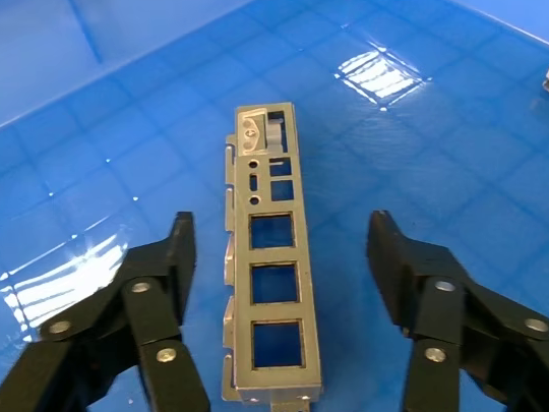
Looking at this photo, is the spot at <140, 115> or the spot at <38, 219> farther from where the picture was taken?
The spot at <140, 115>.
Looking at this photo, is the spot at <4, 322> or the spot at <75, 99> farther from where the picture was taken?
The spot at <75, 99>.
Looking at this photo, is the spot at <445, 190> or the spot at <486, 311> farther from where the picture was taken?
The spot at <445, 190>.
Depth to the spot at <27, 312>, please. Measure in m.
0.200 m.
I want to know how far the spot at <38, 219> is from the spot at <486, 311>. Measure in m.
0.215 m.
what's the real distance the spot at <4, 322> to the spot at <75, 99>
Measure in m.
0.147 m.
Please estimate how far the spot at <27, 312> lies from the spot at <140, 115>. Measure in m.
0.130 m.
